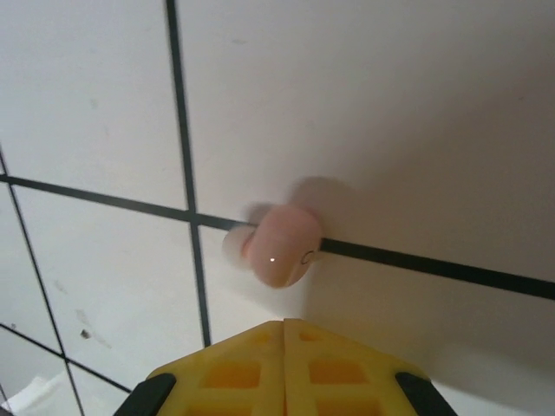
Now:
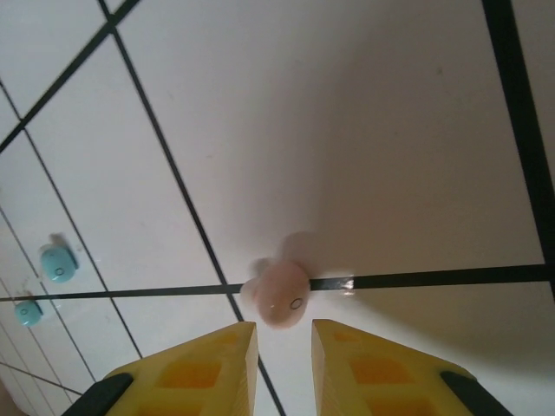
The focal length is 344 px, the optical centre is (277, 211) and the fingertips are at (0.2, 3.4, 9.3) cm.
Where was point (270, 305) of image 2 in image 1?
[270, 258]
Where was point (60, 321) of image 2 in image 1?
out of view
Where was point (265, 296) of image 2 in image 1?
[264, 245]
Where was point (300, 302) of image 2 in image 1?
[311, 256]
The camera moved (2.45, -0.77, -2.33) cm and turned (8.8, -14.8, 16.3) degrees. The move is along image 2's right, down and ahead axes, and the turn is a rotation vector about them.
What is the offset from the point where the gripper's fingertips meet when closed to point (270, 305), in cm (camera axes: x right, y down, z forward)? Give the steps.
Match in image 1: (270, 258)
Lens distortion: small
Corrected for the turn = (270, 258) rotated by (-8.8, 14.8, -16.3) degrees = (383, 302)
Disparity in x = 383 - 270 = 113 px
Pixels from centre = 383 - 277 = 106 px
Depth = (focal length * move right - pixels from centre * move ahead) / disparity = (344 * 2.45 - 106 * (-2.33)) / 113 = (842.8 - (-246.98)) / 113 = 1089.78 / 113 = 9.6 cm
Right of the camera = (x - centre x) * depth / focal length = (270 - 277) * 9.6 / 344 = -0.2 cm
Down from the camera = (y - centre y) * depth / focal length = (305 - 211) * 9.6 / 344 = 2.6 cm
From the fingertips = (right, down, depth) - fingertips = (-0.2, 2.6, 9.6) - (0.2, 3.4, 9.3) = (-0.4, -0.8, 0.3) cm
Between the fingers? maybe
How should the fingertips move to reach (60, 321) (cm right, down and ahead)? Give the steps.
Match in image 1: out of view, so can't triangulate
Estimated depth ~ 26.1 cm
Right of the camera ~ -16.7 cm
Down from the camera ~ 8.5 cm
From the fingertips = (right, down, depth) - fingertips = (-16.7, 8.5, 26.1) - (0.2, 3.4, 9.3) = (-16.9, 5.1, 16.8) cm
Between the fingers? no
